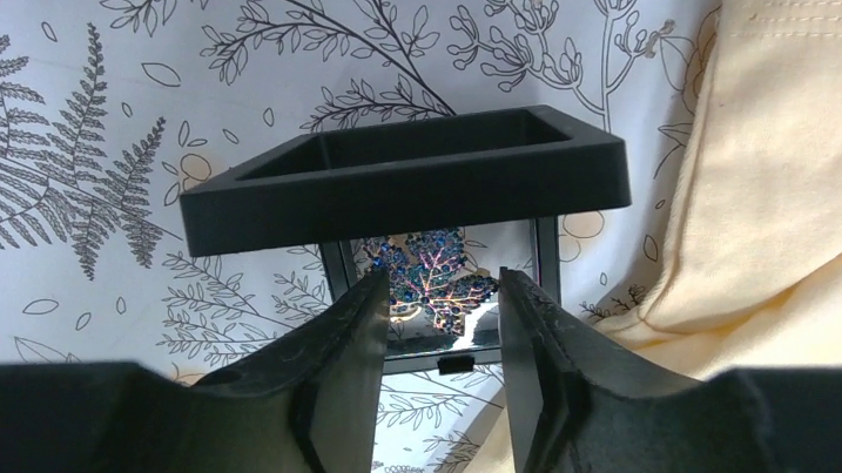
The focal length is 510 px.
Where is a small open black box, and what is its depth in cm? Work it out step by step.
Pixel: (402, 177)
Edges: (180, 203), (625, 152)
Size in the image = sqrt((625 - 180)**2 + (203 - 152)**2) = 448 px
True size ~ 7.0 cm
Depth = focal length * true size / size in the image = 510 * 7.0 / 448 = 8.0 cm
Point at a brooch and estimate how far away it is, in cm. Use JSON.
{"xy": [435, 271], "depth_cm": 15.0}
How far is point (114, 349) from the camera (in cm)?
17.0
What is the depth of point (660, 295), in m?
0.146
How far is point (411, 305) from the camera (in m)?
0.156
